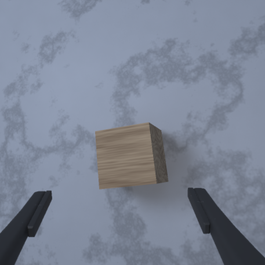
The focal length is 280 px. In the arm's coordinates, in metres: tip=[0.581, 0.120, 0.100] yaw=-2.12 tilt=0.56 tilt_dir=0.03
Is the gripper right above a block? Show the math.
Block: at (130, 156)
Where the gripper would land: (161, 184)
Error right in the picture ≈ -0.010 m
Error up in the picture ≈ 0.018 m
Picture right, in the arm's axes = (cos(yaw), sin(yaw)) = (cos(-2.12), sin(-2.12)) = (-0.522, -0.853)
Picture up, in the arm's axes = (-sin(yaw), cos(yaw)) = (0.853, -0.522)
Move = error right * picture right + error up * picture up = -0.010 * (-0.522, -0.853) + 0.018 * (0.853, -0.522) = (0.021, -0.001) m
New position = tip + move = (0.581, 0.120) + (0.021, -0.001) = (0.602, 0.119) m
Length of the move = sqrt(0.021^2 + (-0.001)^2) = 0.021 m
Lined up (within 0.02 m)? 0.021 >= 0.02, so no
